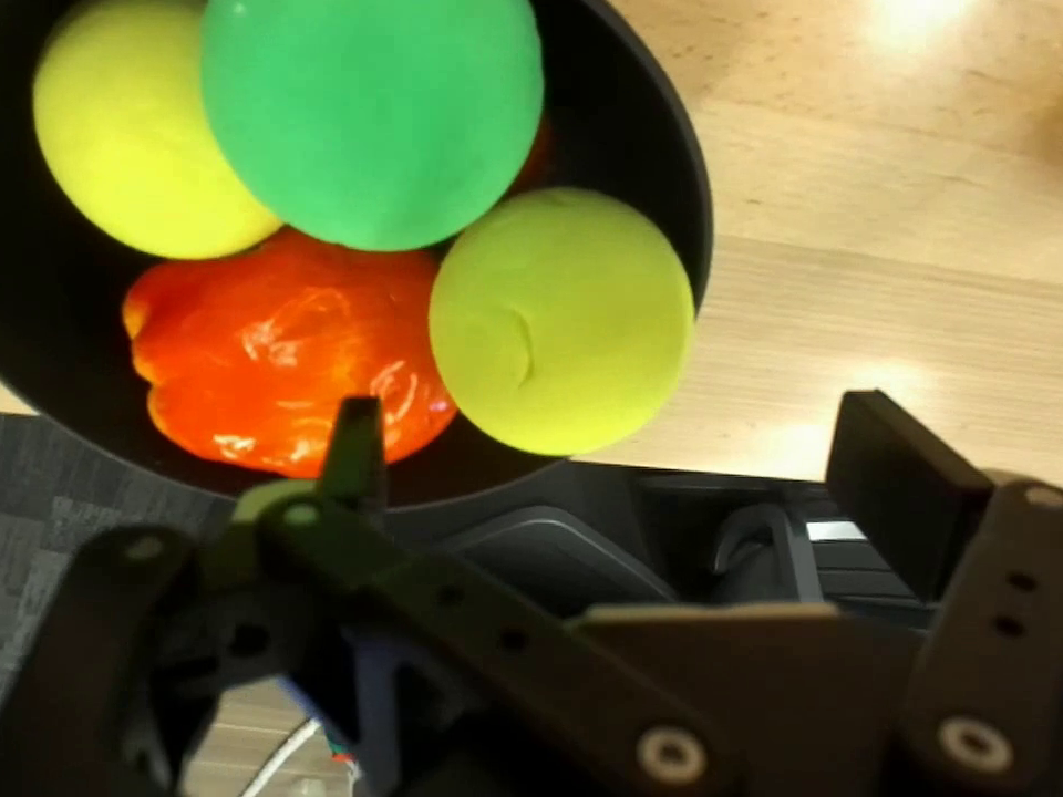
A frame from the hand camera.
> Could you tell me the width of the matte yellow-green ball near (564, 300), in inches? Format: JSON
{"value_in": 2.3}
> What's the distance from my viewpoint to the smooth green ball near (372, 95), in inches? Format: JSON
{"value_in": 5.3}
> Depth reading at the round matte-black bowl near (32, 275), in inches? Format: JSON
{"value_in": 7.7}
> I want to know how far the round matte-black bowl near (32, 275) is from the smooth green ball near (372, 95). Report lengths in inches. Format: JSON
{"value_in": 4.3}
> Tell me how far into the scene the matte yellow-green ball near (564, 300) sits, measured from the camera. Report lengths in inches. Format: JSON
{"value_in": 6.6}
